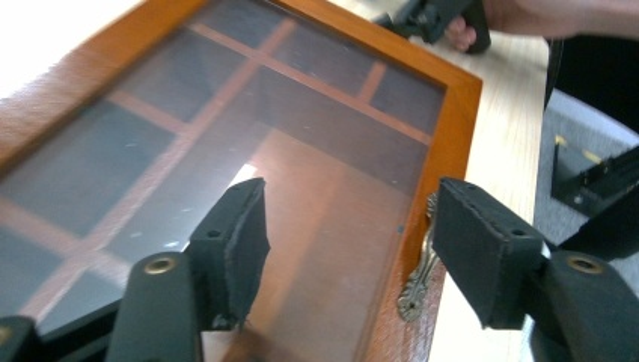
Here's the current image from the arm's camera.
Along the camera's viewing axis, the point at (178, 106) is 18.9 cm out.
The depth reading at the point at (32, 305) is 11.0 cm.
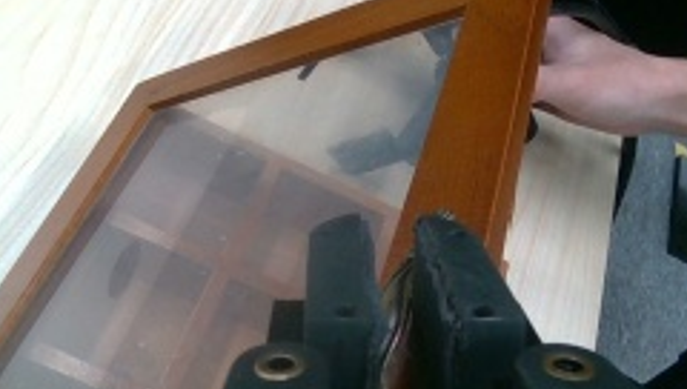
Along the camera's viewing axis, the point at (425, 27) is 21.5 cm out.
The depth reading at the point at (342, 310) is 8.1 cm.
